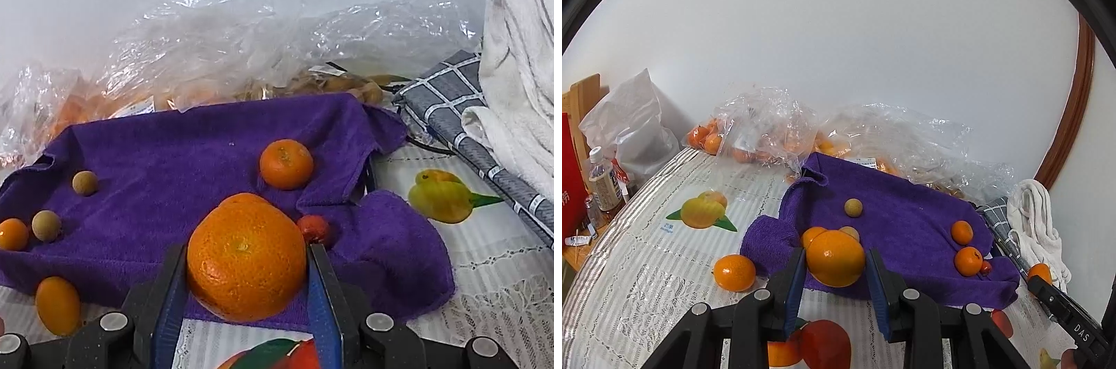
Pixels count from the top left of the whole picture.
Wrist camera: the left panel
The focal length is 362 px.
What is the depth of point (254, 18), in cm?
36.9
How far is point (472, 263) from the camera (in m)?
0.186
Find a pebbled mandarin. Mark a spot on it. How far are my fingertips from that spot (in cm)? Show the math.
Where the fingertips would meet: pixel (249, 261), depth ~ 12.9 cm
Pebbled mandarin: pixel (245, 268), depth ~ 10.2 cm
Forward = object depth - fingertip depth = 10.2 - 12.9 = -2.7 cm
Right of the fingertips ~ -0.1 cm
Down from the fingertips ~ -0.6 cm
Straight-line distance = sqrt(forward**2 + right**2 + down**2) = sqrt((-2.7)**2 + (-0.1)**2 + (-0.6)**2) = 2.8 cm
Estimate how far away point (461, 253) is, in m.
0.195
